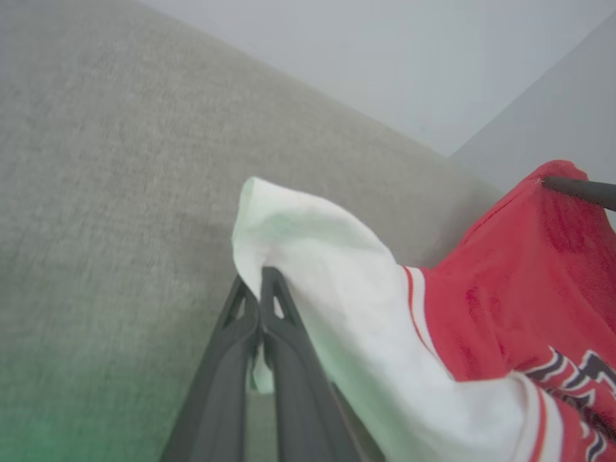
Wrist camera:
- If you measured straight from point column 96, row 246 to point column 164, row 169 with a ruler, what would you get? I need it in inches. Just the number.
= 1.8
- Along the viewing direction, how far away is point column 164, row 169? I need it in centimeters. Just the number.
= 13.1
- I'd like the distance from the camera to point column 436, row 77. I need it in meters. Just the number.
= 0.555
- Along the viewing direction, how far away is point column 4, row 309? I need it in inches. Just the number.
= 3.0
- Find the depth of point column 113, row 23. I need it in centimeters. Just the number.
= 17.8
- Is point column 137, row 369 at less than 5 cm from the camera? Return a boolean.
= false
